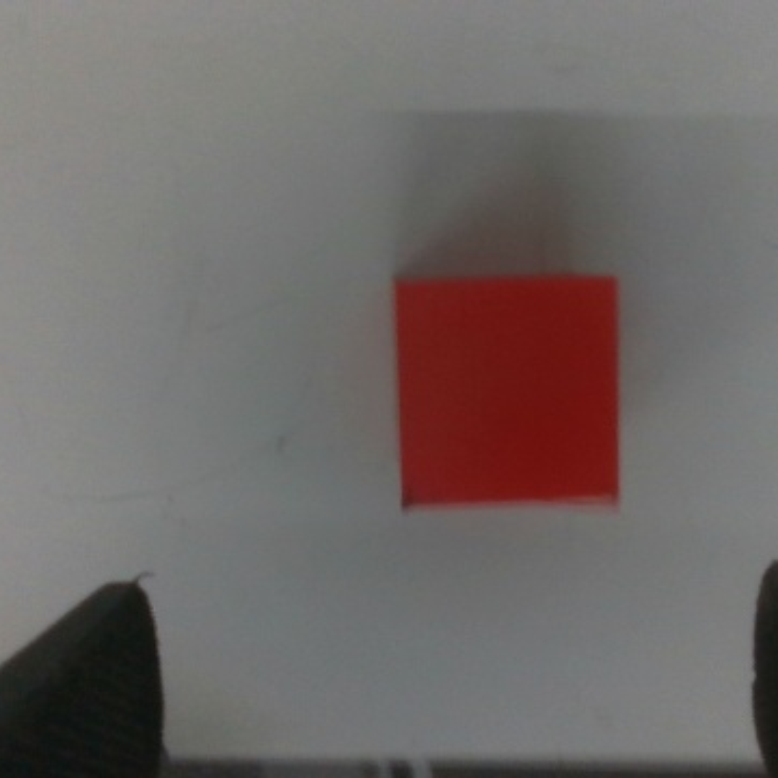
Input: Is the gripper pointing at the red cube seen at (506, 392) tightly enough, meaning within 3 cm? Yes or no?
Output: Yes
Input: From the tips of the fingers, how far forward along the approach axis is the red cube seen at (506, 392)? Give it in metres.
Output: Estimated 0.088 m.
